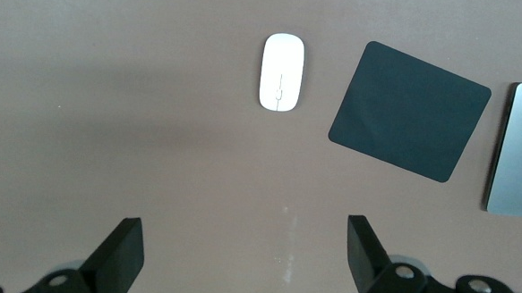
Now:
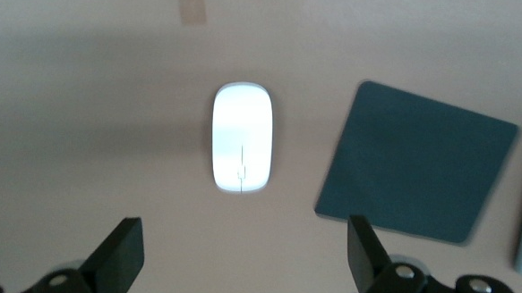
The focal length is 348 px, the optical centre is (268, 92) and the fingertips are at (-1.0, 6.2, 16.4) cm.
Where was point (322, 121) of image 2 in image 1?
[339, 68]
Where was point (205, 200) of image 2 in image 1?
[250, 115]
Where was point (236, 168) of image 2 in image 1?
[276, 91]
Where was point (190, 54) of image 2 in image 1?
[252, 10]
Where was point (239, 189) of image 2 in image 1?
[275, 109]
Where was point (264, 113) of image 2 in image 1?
[299, 55]
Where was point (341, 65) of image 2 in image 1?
[356, 28]
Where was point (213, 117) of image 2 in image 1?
[263, 53]
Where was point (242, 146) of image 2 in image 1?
[281, 75]
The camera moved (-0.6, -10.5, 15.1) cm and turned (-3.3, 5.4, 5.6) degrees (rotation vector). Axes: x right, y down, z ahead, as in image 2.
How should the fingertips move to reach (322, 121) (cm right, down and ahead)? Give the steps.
Match in image 1: (339, 68)
Lens distortion: small
With the camera's turn undone = (339, 68) rotated by (3.3, -5.4, -5.6) degrees = (302, 43)
Shift in y = 43 − 121 = -78 px
Pixels from centre = 43 − 92 = -49 px
Depth = (focal length × move down − pixels from centre × move ahead) / shift = (348 × (-10.5) − (-49) × 15.1) / (-78) = (-3654 − (-739.9)) / (-78) = -2914.1 / (-78) = 37.4 cm
Right of the camera = (x − centre x) × depth / focal length = (322 − 268) × 37.4 / 348 = 5.8 cm
Down from the camera = (y − centre y) × depth / focal length = (121 − 92) × 37.4 / 348 = 3.1 cm
From the fingertips = (right, down, depth) − fingertips = (5.8, 3.1, 37.4) − (-1.0, 6.2, 16.4) = (6.8, -3.1, 21.0) cm
Would the fingertips close on that exact spot? no
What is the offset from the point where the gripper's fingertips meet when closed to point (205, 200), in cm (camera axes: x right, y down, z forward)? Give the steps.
Match in image 1: (250, 115)
Lens distortion: small
With the camera's turn undone = (250, 115) rotated by (3.3, -5.4, -5.6) degrees = (218, 98)
Shift in y = 98 − 200 = -102 px
Pixels from centre = 98 − 92 = 6 px
Depth = (focal length × move down − pixels from centre × move ahead) / shift = (348 × (-10.5) − 6 × 15.1) / (-102) = (-3654 − 90.6) / (-102) = -3744.6 / (-102) = 36.7 cm
Right of the camera = (x − centre x) × depth / focal length = (205 − 268) × 36.7 / 348 = -6.6 cm
Down from the camera = (y − centre y) × depth / focal length = (200 − 92) × 36.7 / 348 = 11.4 cm
From the fingertips = (right, down, depth) − fingertips = (-6.6, 11.4, 36.7) − (-1.0, 6.2, 16.4) = (-5.6, 5.2, 20.3) cm
Would the fingertips close on that exact spot? no
